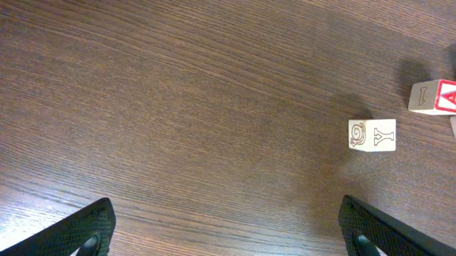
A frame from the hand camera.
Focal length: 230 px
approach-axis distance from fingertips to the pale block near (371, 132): 0.122 meters
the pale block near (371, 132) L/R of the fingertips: right
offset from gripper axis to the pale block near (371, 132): right: 0.135 meters and down: 0.026 meters
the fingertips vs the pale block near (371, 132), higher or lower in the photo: lower
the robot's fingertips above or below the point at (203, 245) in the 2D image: above
